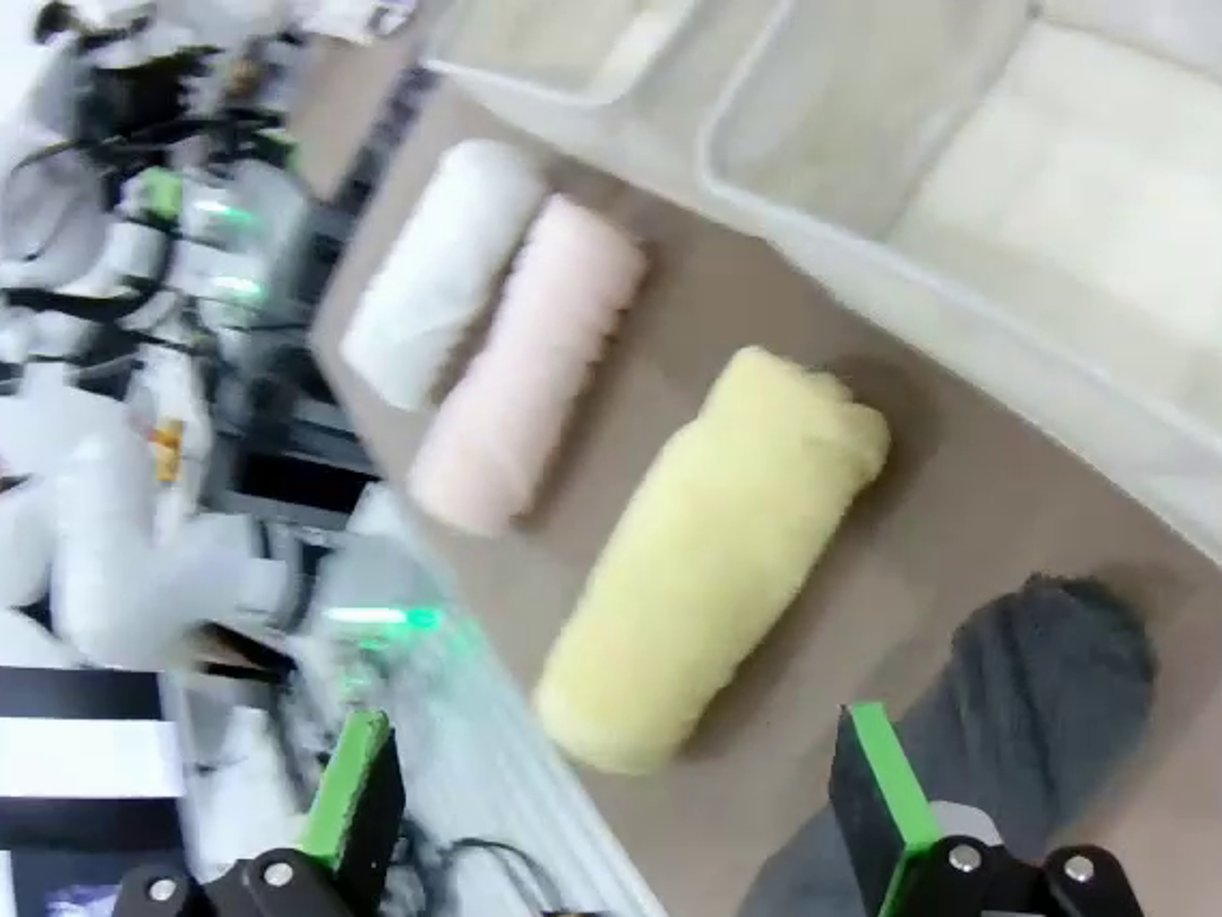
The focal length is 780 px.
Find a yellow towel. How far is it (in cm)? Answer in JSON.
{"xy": [731, 516], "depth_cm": 32.3}
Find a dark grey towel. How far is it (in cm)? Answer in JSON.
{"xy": [1038, 707], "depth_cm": 22.2}
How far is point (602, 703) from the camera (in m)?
0.35
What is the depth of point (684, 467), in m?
0.33
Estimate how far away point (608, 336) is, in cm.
49.1
